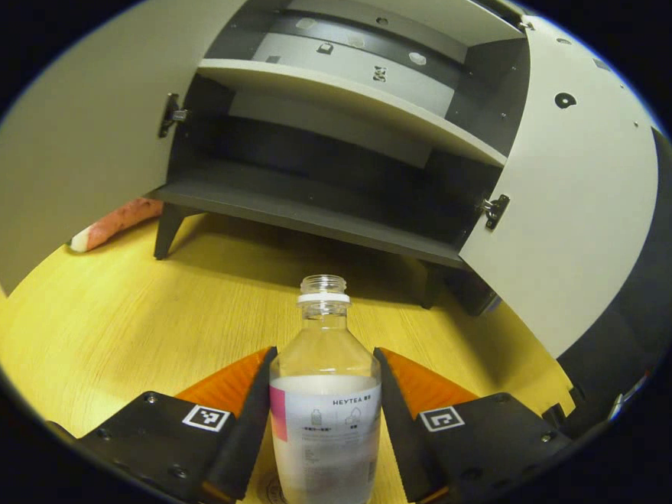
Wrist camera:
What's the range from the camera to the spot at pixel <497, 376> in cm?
28.6 cm
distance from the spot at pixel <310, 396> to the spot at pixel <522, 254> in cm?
29.3 cm
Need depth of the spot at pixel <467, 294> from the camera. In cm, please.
44.7 cm
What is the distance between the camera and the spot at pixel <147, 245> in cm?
30.9 cm
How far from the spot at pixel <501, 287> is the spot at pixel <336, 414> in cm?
28.0 cm
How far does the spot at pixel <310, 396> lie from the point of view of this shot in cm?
9.1 cm
